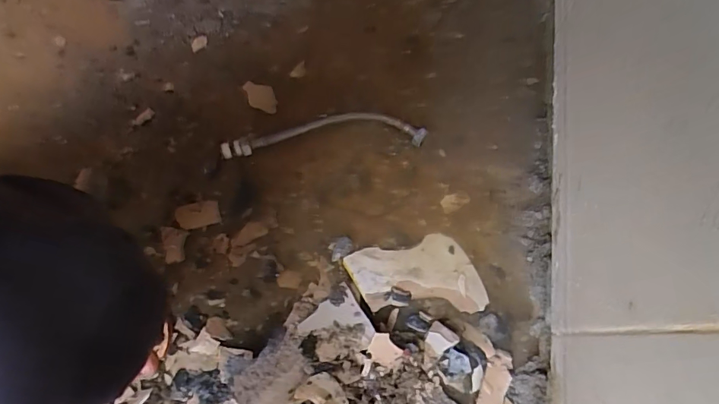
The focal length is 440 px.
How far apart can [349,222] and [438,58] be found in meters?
0.24

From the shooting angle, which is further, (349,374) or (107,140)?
(107,140)

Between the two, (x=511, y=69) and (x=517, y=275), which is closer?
(x=517, y=275)

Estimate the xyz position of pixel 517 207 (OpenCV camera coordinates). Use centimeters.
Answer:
(18.2, 0.7, 50.5)

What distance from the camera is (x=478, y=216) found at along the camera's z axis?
0.51 meters

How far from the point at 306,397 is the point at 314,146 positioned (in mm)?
274

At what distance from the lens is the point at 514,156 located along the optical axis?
0.53 m

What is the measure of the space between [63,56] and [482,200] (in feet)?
1.80

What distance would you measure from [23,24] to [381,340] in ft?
1.95

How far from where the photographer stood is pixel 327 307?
0.46 meters

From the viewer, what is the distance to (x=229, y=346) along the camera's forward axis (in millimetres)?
463

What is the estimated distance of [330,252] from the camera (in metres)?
0.49

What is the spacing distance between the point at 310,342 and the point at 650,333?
0.29m

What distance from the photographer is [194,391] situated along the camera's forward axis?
0.45 meters

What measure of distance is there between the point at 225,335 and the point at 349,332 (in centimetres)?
13.5

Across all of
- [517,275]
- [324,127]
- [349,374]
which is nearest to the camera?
[349,374]

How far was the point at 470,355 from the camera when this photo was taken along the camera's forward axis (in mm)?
456

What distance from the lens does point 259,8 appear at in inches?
22.01

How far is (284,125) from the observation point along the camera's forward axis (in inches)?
21.04

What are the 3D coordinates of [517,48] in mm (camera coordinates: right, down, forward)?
(201, -195, 559)

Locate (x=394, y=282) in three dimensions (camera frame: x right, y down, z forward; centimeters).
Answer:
(3.9, 8.7, 48.0)

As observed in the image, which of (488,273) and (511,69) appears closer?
(488,273)

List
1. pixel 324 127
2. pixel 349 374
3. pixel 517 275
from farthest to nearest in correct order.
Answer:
pixel 324 127
pixel 517 275
pixel 349 374
